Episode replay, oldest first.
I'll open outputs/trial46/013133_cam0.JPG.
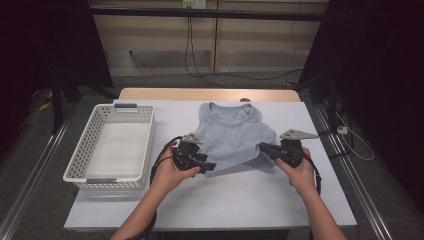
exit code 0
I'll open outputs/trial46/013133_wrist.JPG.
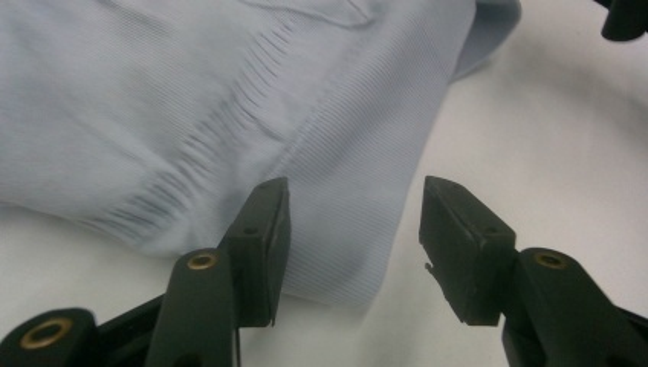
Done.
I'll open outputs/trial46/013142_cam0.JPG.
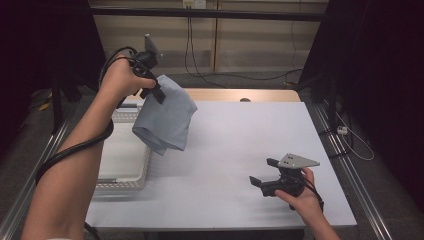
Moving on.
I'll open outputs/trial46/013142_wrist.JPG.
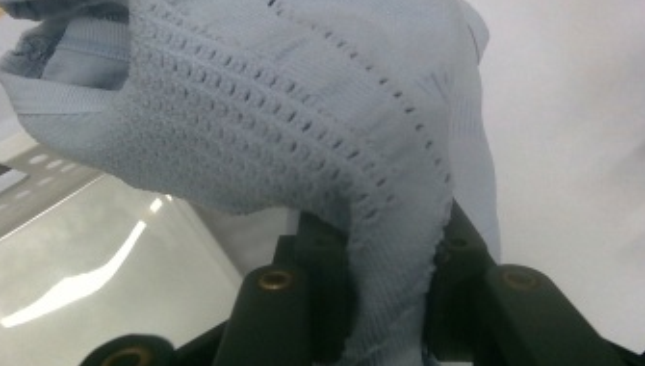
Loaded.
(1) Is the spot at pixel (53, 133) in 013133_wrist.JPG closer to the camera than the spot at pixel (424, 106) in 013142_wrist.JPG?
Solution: No
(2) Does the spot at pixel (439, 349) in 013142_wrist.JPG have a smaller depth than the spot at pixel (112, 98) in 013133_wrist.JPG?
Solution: Yes
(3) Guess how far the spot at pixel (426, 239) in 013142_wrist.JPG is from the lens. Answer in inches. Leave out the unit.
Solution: 3.2
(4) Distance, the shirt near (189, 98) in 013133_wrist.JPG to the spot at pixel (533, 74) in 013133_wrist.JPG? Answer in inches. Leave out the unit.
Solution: 10.3
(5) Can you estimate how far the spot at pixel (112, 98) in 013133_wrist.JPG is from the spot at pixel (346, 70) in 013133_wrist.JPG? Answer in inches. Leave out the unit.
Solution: 3.6
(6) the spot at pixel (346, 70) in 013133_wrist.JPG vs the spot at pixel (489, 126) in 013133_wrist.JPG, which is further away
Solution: spot at pixel (489, 126) in 013133_wrist.JPG
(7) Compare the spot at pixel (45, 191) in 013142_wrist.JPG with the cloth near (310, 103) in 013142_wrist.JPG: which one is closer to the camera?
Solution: cloth near (310, 103) in 013142_wrist.JPG
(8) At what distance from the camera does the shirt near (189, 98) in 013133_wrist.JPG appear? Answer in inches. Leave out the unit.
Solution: 4.9
